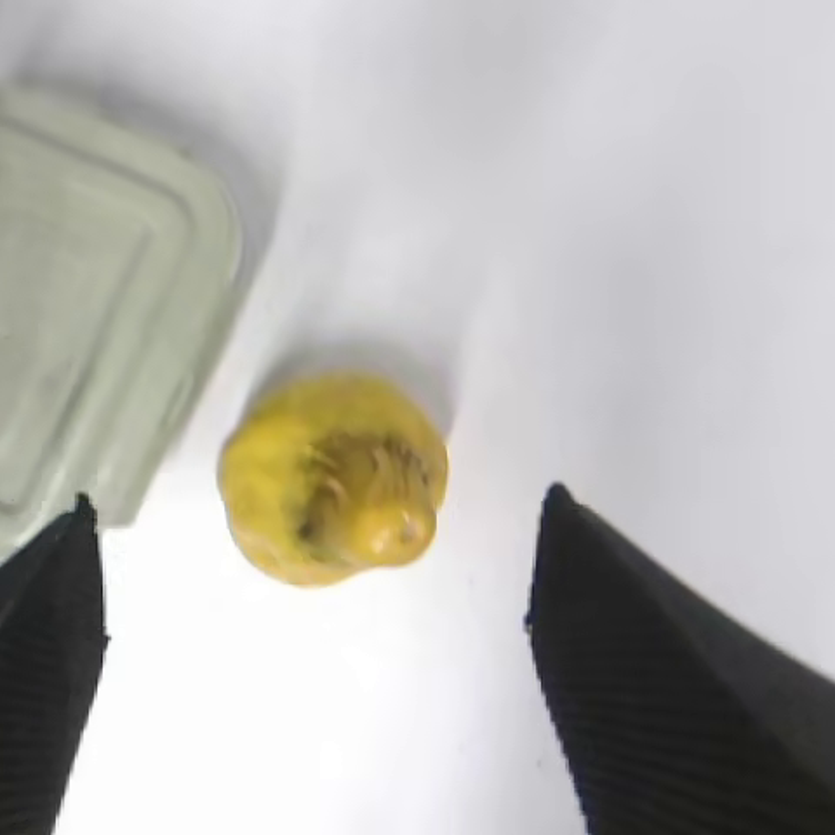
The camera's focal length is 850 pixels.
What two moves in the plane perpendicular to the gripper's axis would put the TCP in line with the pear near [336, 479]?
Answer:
right by 8 millimetres / down by 60 millimetres
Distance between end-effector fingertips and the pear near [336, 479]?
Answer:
roughly 138 millimetres
